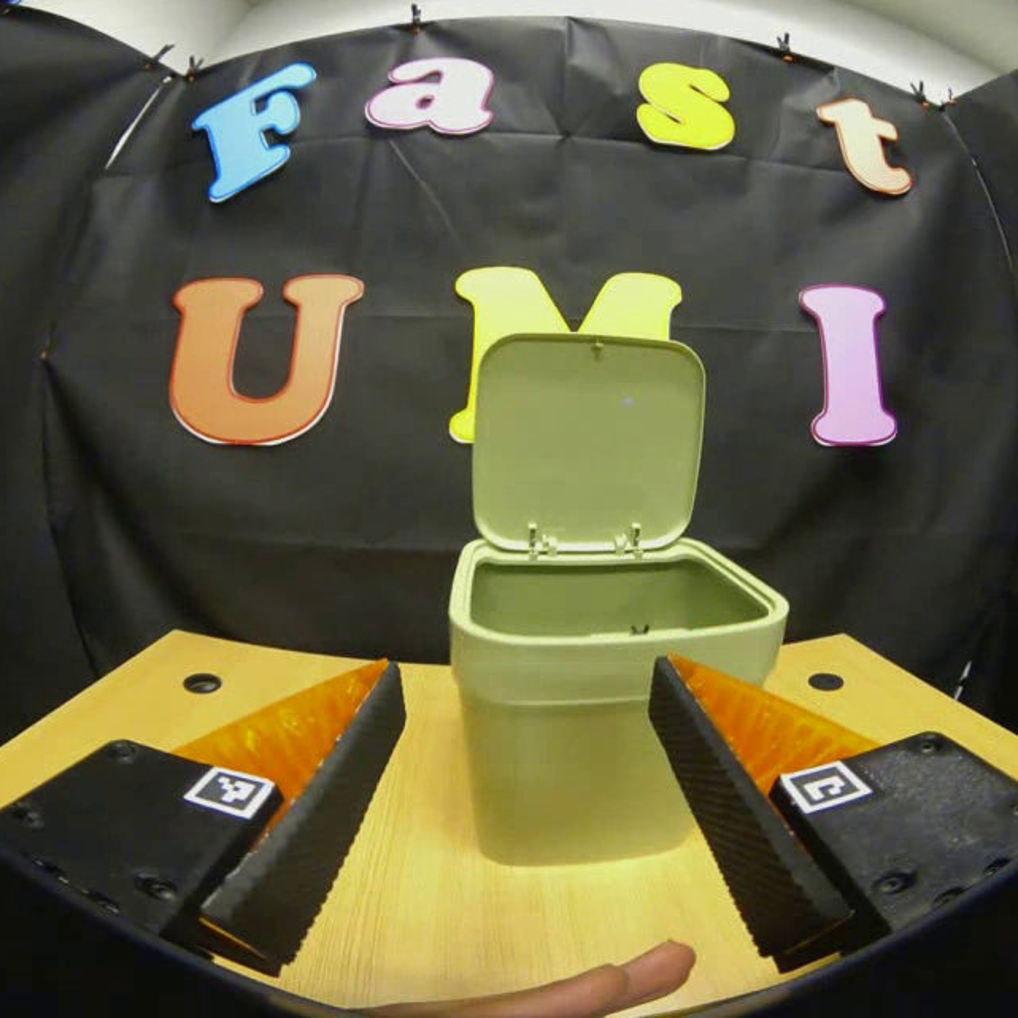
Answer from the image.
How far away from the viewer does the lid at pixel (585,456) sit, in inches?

Depth: 15.6 in.

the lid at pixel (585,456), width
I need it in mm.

Around 181 mm across.

